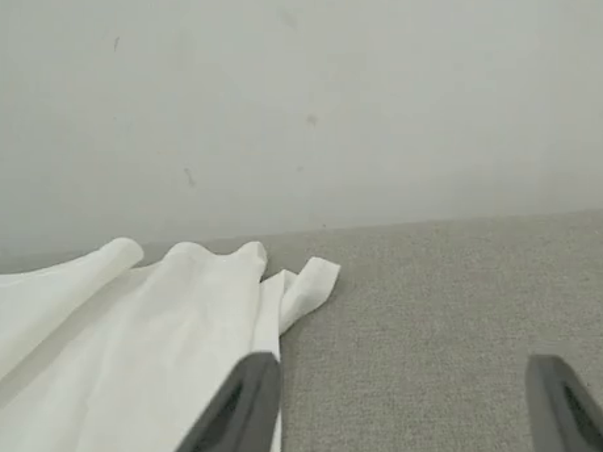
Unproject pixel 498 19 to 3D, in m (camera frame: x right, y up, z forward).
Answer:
(0.165, 0.173, 0.545)

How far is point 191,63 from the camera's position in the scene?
59.4cm

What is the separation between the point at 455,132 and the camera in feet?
1.969

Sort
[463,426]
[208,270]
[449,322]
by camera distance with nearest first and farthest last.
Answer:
[463,426], [449,322], [208,270]

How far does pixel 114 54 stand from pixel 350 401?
0.401m

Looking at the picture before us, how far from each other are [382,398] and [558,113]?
1.235ft

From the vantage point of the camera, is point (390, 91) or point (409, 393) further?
point (390, 91)

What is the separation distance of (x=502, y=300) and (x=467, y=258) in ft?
0.201

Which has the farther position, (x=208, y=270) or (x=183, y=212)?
(x=183, y=212)

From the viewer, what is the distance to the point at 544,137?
594 millimetres

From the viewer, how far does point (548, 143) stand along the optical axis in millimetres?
596

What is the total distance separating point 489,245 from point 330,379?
0.568 ft

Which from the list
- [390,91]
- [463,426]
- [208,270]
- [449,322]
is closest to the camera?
[463,426]

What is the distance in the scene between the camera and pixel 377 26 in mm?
559

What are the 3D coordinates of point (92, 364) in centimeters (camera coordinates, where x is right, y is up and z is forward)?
(-11.4, -7.8, 37.4)

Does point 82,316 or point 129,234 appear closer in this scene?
point 82,316

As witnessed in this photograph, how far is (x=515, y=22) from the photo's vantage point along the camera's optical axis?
1.785 ft

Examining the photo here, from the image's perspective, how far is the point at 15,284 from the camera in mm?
489

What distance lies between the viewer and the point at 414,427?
0.299 meters

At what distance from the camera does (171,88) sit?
1.994 feet

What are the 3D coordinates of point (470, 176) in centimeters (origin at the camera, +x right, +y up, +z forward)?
(16.4, 4.8, 62.2)

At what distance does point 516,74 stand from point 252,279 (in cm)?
30.9

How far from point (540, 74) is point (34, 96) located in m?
0.446
